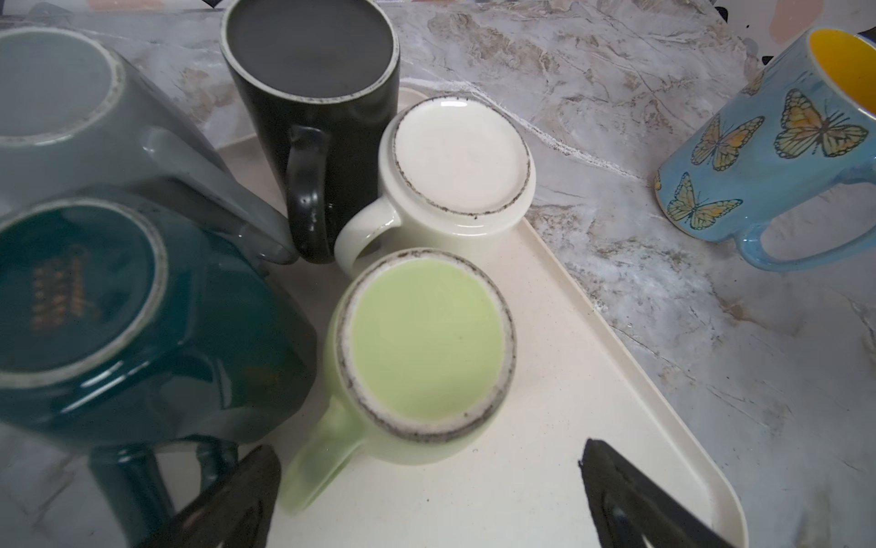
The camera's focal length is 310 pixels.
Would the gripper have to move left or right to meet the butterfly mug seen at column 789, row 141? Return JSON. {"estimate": "right"}
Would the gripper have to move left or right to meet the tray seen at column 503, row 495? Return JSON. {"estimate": "right"}
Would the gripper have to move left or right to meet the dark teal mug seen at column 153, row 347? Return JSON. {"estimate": "left"}
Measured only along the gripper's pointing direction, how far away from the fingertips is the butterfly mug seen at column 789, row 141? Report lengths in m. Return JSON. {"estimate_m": 0.143}
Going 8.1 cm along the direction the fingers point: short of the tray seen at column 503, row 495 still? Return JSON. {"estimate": false}
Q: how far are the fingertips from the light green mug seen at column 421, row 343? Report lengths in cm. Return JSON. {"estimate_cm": 3.4}
